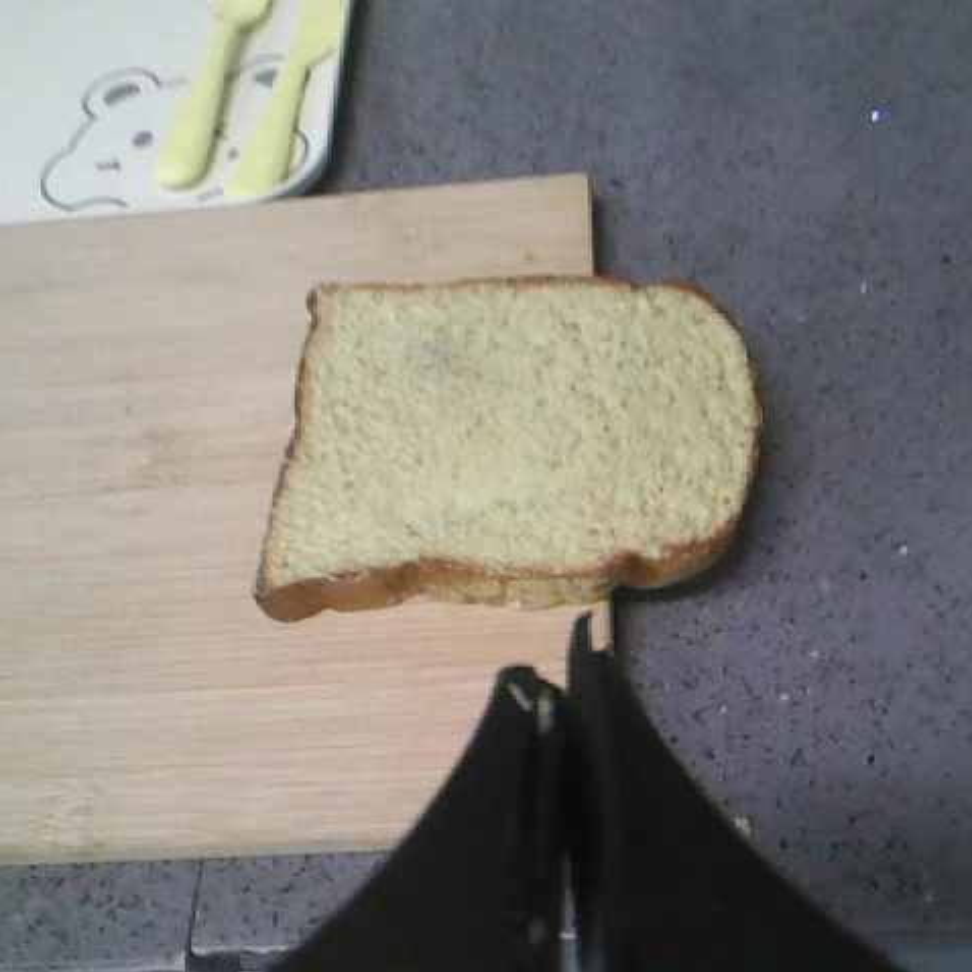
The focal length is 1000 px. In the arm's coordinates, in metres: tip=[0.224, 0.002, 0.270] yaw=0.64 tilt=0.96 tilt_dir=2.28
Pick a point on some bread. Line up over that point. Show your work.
Bread: pixel (523, 442)
Where the gripper would land: (643, 952)
Error right in the picture ≈ -0.024 m
Error up in the picture ≈ 0.130 m
Picture right, in the arm's axes = (cos(yaw), sin(yaw)) = (cos(0.64), sin(0.64)) = (0.802, 0.597)
Picture up, in the arm's axes = (-sin(yaw), cos(yaw)) = (-0.597, 0.802)
Move = error right × picture right + error up × picture up = -0.024 × (0.802, 0.597) + 0.130 × (-0.597, 0.802) = (-0.097, 0.090) m
Goal = tip + move = (0.224, 0.002) + (-0.097, 0.090) = (0.127, 0.092) m
Length of the move = √((-0.097)² + 0.090²) = 0.132 m
Lined up already (within 0.02 m)? 0.132 ≥ 0.02, so no
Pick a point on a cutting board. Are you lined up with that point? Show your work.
Cutting board: pixel (104, 702)
Where the gripper would land: (643, 952)
Error right in the picture ≈ -0.145 m
Error up in the picture ≈ 0.067 m
Picture right, in the arm's axes = (cos(yaw), sin(yaw)) = (cos(0.64), sin(0.64)) = (0.802, 0.597)
Picture up, in the arm's axes = (-sin(yaw), cos(yaw)) = (-0.597, 0.802)
Move = error right × picture right + error up × picture up = -0.145 × (0.802, 0.597) + 0.067 × (-0.597, 0.802) = (-0.156, -0.033) m
Goal = tip + move = (0.224, 0.002) + (-0.156, -0.033) = (0.068, -0.031) m
Length of the move = √((-0.156)² + (-0.033)²) = 0.159 m
Lined up (within 0.02 m)? 0.159 ≥ 0.02, so no
